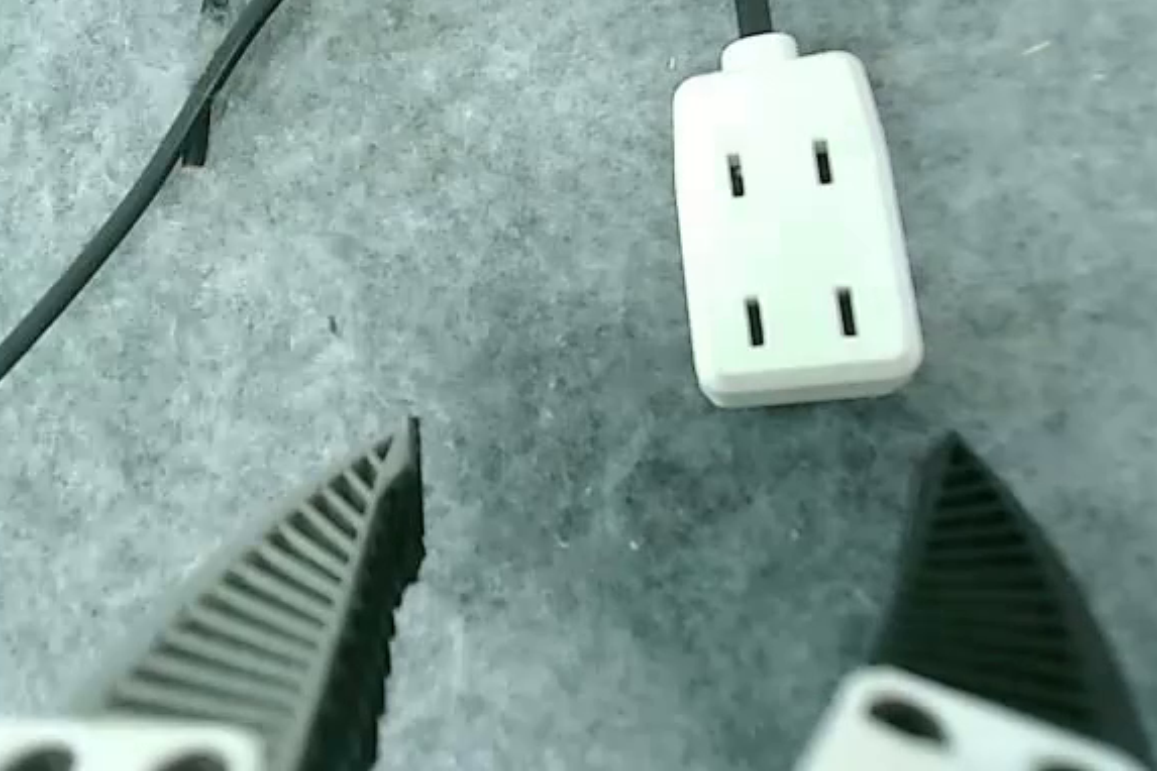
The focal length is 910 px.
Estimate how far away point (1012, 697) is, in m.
0.08
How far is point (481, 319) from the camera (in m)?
0.16
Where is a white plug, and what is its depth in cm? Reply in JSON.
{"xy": [800, 297], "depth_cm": 12.7}
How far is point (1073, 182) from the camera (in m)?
0.14
